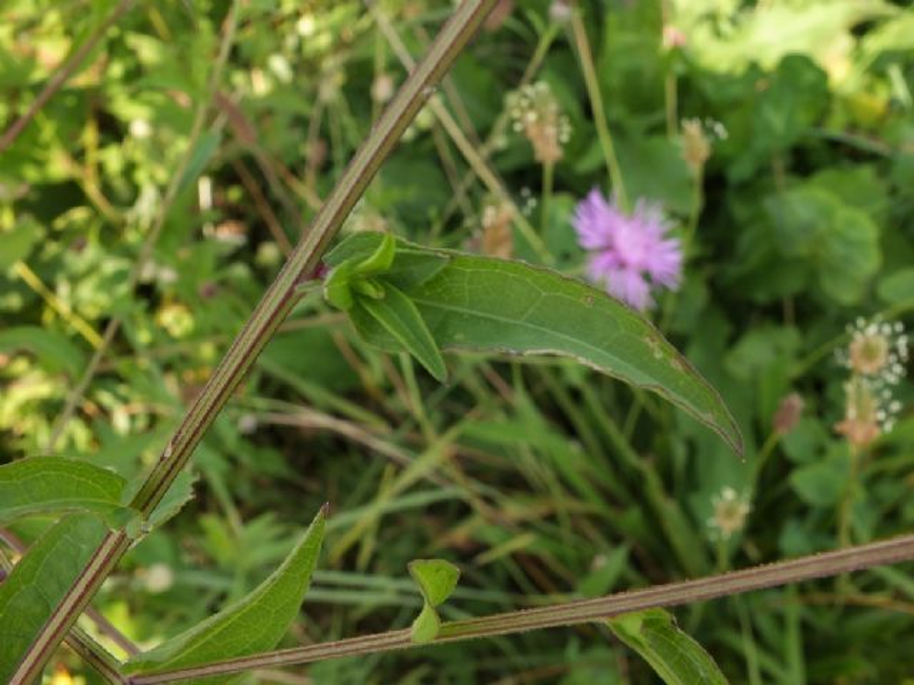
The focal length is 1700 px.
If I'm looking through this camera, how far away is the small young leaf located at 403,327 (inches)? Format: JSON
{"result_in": 8.2}
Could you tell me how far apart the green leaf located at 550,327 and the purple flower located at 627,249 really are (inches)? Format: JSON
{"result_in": 8.3}
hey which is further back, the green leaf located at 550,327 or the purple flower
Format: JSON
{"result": "purple flower"}
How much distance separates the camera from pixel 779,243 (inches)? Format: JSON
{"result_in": 18.0}
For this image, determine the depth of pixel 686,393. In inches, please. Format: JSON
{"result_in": 8.1}
